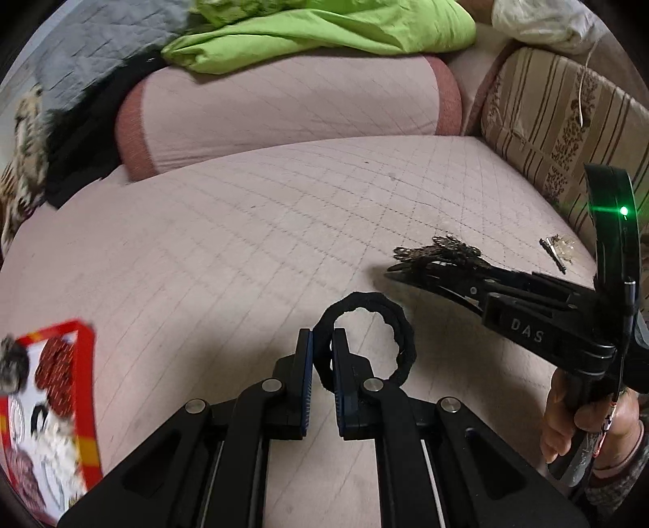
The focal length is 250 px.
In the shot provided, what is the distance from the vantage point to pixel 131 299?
0.217 m

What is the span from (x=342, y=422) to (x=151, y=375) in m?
0.199

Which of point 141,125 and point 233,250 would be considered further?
point 141,125

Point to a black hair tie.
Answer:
(367,337)

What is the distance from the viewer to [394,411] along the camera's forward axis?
64mm

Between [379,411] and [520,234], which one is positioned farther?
[520,234]

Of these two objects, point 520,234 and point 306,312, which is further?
point 520,234

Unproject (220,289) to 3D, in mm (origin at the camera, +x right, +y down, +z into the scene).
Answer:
(-100, 17, 230)

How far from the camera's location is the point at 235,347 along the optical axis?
0.197 meters

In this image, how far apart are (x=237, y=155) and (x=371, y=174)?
0.246 metres

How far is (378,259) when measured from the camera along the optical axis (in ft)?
0.835

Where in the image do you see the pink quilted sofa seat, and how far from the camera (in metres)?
(243, 227), 0.279 metres

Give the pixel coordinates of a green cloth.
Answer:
[324, 32]

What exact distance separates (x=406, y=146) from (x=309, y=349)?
44.8cm

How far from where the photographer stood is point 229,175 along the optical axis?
0.352m

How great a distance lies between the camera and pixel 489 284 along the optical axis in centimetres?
13.7

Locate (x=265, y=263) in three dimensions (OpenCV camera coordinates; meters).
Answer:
(-0.059, -0.008, 0.249)

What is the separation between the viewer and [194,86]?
1.051 ft

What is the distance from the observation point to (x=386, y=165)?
14.35 inches

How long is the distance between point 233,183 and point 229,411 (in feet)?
1.094

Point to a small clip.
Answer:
[553,253]
